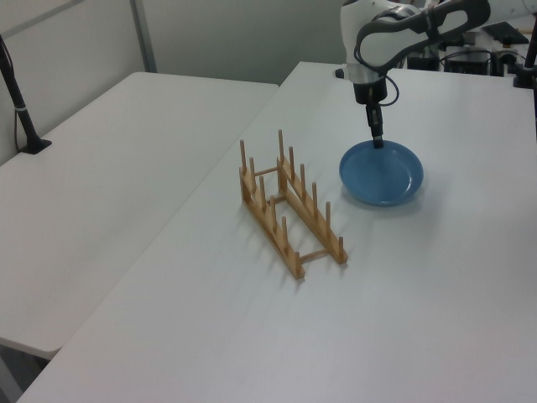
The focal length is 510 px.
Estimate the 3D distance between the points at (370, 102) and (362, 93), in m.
0.03
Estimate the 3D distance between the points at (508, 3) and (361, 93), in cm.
37.2
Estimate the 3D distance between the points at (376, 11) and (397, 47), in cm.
13.9
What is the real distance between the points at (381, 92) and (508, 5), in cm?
34.2
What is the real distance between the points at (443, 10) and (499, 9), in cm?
9.4
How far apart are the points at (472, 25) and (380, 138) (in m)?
0.39
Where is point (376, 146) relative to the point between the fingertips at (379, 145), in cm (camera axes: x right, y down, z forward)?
-1.0, 0.3, -0.9
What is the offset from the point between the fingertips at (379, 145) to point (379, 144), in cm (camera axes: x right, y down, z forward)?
-0.4, 0.0, -1.8
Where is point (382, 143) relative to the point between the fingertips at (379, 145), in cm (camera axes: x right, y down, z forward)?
0.2, -0.2, -2.1
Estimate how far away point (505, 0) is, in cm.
89.2
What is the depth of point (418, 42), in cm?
97.1
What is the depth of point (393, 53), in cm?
99.9
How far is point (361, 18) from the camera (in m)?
1.09
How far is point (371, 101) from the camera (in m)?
1.19
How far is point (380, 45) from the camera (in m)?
1.00
